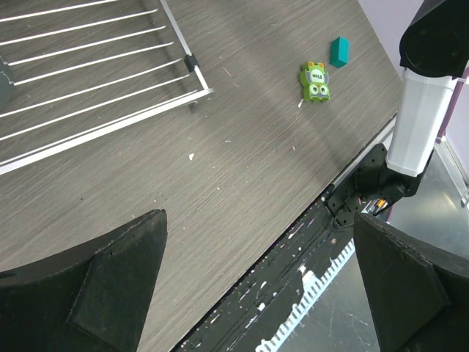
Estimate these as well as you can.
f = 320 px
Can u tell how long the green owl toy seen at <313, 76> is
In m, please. 0.073
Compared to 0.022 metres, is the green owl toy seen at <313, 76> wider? Yes.
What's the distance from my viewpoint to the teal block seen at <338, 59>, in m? 0.609
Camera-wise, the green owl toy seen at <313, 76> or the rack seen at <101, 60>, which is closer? rack
